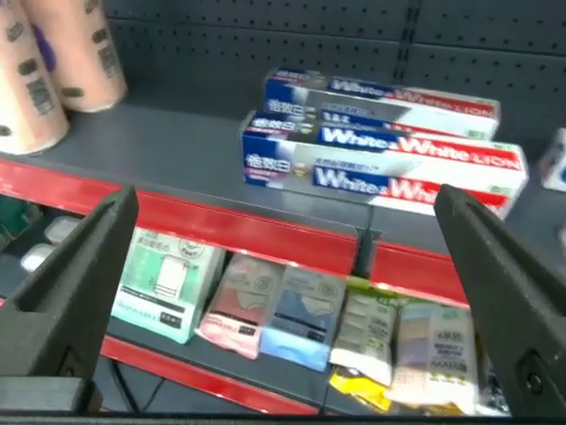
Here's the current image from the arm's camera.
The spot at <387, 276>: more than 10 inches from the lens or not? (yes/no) yes
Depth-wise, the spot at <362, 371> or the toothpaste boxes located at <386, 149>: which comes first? toothpaste boxes located at <386, 149>
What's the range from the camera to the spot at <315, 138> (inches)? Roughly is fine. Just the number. 13
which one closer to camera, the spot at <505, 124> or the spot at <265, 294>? spot at <505, 124>
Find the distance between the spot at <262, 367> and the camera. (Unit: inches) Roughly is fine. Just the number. 27
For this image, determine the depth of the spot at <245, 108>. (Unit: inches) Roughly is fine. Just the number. 19
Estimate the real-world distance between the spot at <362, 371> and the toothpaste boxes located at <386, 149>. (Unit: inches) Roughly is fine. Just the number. 18
